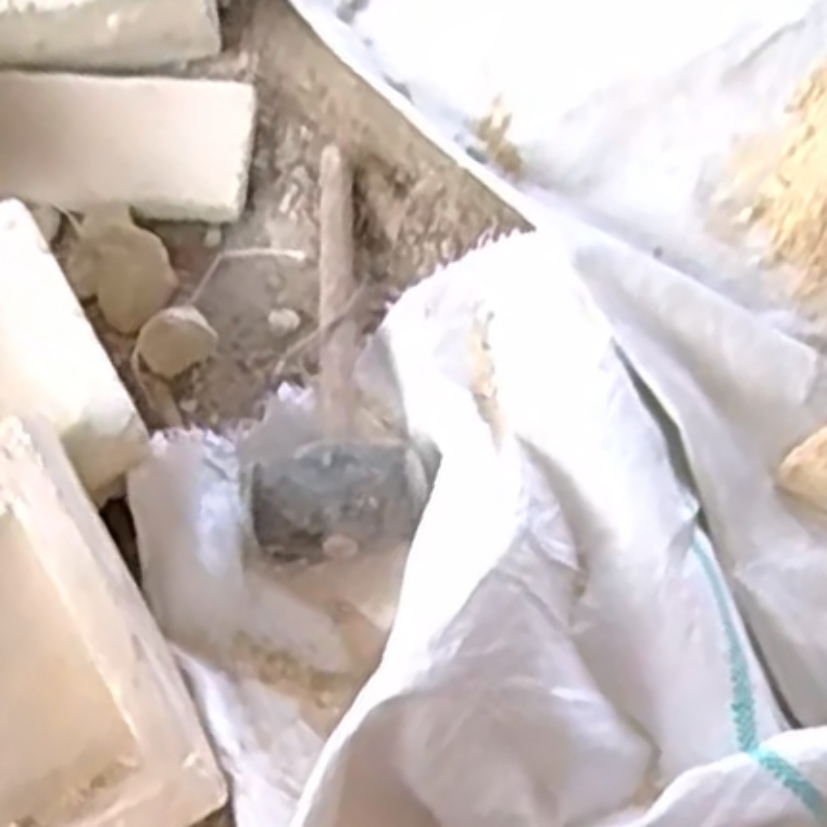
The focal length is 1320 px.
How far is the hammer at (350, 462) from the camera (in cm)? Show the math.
Edges: (348, 170), (259, 549)
Physical size across the line of sight ≈ 22.6 cm
Apparent size = √((348 − 259)² + (549 − 170)²) = 389 px
Distance = focal length × physical size ÷ apparent size = 1320 × 22.6 ÷ 389 = 76.7 cm
